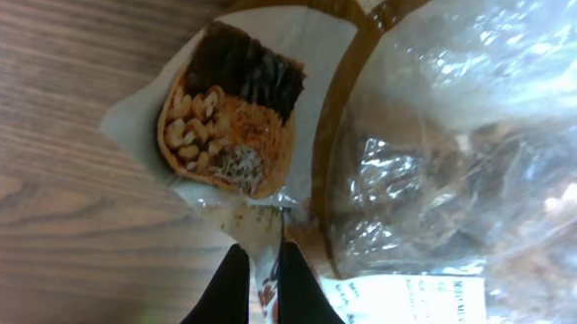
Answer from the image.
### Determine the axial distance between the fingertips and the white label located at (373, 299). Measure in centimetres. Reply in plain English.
The forward offset of the white label located at (373, 299) from the gripper's fingertips along the tool axis is 1.2 centimetres.

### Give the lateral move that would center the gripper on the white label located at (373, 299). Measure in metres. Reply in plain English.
Laterally, the white label located at (373, 299) lies away from the gripper tips by 0.043 metres right.

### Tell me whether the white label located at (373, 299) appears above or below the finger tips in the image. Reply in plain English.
The white label located at (373, 299) appears below the finger tips in the image.

